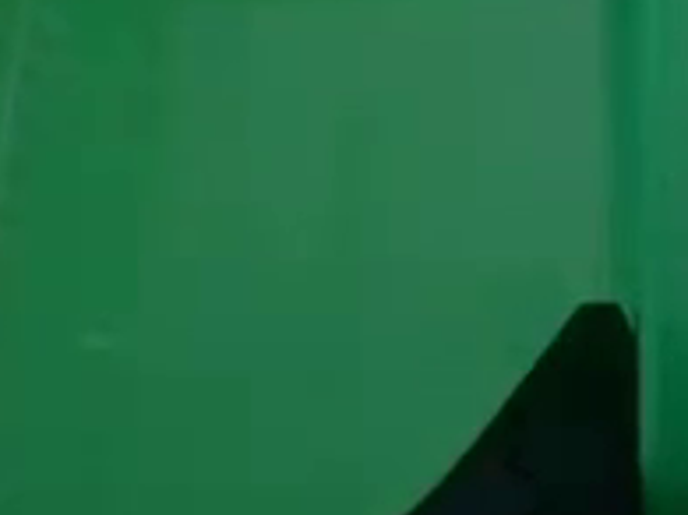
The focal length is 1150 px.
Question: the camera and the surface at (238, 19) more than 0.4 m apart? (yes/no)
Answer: No

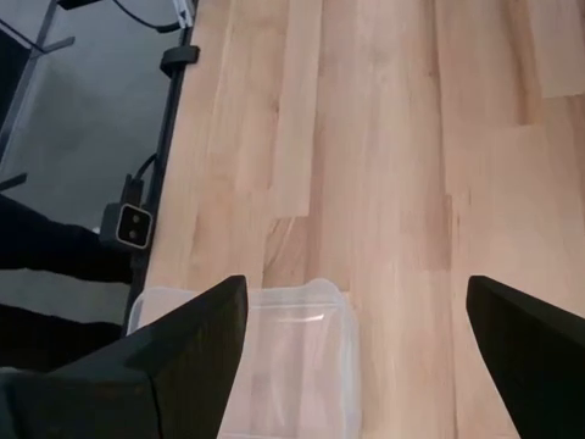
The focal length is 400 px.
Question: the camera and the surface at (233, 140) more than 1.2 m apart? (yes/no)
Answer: No

